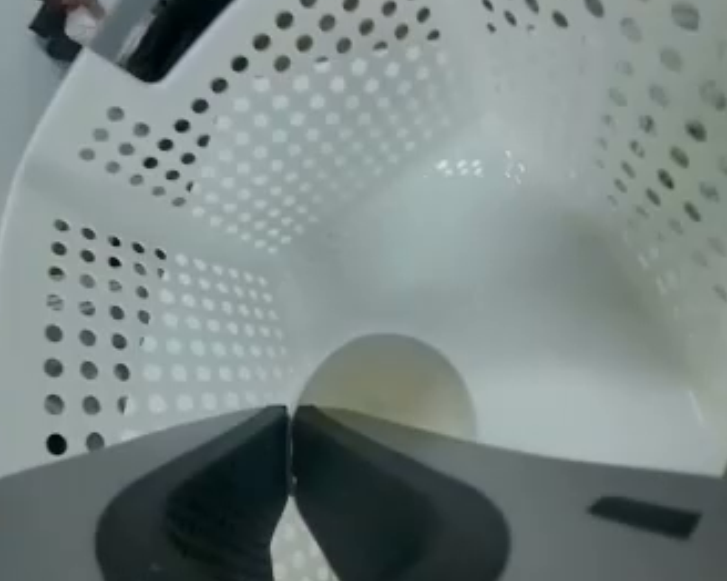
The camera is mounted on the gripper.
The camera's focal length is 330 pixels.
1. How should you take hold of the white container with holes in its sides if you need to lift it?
Grip it firmly by the rim
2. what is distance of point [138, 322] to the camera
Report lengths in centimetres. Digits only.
14.8
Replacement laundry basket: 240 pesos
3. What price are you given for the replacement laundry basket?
240 pesos
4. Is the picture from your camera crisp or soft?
It's rather soft and slightly blurry, with little fine detail.
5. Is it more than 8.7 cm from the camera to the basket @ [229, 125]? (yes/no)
Yes
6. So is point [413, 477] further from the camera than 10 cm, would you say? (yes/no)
No
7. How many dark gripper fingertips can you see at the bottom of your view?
Two
